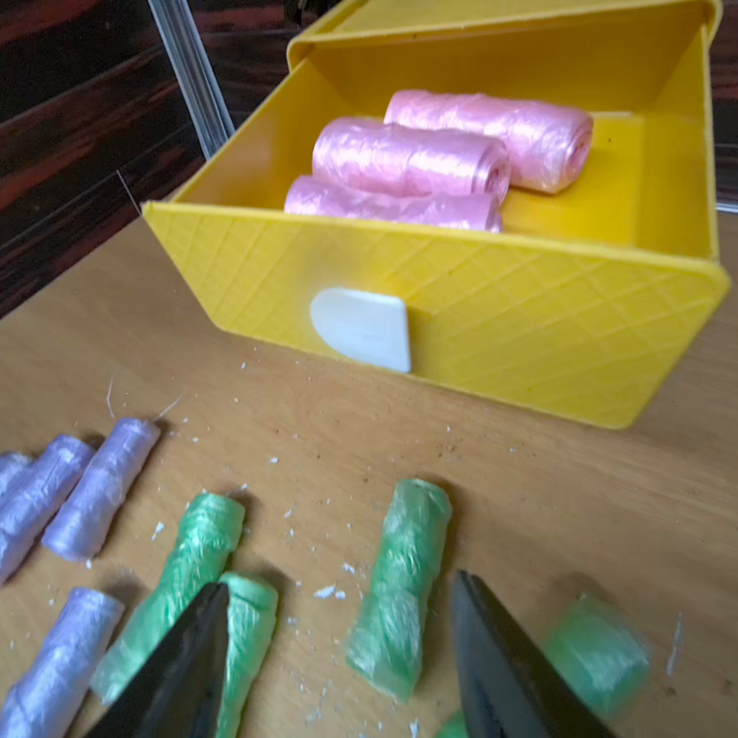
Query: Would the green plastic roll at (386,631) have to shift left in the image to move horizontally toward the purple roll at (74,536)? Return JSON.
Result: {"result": "yes"}
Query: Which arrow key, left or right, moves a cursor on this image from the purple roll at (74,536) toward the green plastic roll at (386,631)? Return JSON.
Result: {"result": "right"}
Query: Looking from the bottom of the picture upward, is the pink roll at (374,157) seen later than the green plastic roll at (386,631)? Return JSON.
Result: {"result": "yes"}
